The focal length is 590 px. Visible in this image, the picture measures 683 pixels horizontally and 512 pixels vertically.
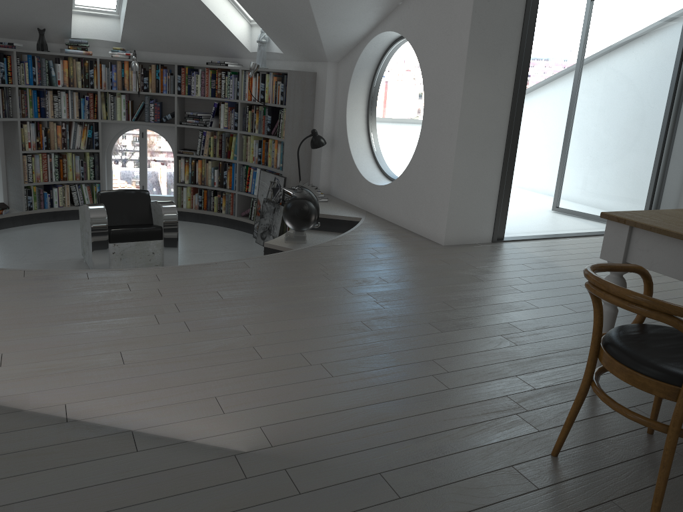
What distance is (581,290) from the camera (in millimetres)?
4073

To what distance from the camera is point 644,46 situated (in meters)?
24.3

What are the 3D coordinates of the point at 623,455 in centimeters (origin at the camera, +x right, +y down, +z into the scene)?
(104, 80, 218)

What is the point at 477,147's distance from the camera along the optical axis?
4.88 metres

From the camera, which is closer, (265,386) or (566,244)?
(265,386)

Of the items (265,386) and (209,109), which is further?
(209,109)

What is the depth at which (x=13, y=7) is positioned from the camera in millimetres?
6423

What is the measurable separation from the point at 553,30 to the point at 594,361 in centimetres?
1910

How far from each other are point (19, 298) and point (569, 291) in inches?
134

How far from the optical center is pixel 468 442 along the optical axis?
2.19 metres

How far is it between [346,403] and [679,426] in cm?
118

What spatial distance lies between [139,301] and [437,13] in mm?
3356

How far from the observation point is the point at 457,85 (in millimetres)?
4711

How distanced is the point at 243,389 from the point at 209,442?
0.38 m

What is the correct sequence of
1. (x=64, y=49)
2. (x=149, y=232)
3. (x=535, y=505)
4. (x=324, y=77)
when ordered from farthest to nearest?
(x=64, y=49) > (x=324, y=77) > (x=149, y=232) > (x=535, y=505)

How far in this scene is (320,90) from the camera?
6.68 m

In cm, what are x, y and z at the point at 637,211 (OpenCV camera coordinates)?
(131, -12, 262)

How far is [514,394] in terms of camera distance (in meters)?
2.57

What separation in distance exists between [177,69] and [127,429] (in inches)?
245

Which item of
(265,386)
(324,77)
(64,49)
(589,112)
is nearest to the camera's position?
(265,386)

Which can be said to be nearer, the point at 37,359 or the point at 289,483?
the point at 289,483

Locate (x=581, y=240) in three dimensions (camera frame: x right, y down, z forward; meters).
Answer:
(2.25, 0.02, 5.56)

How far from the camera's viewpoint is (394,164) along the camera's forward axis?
23.1m
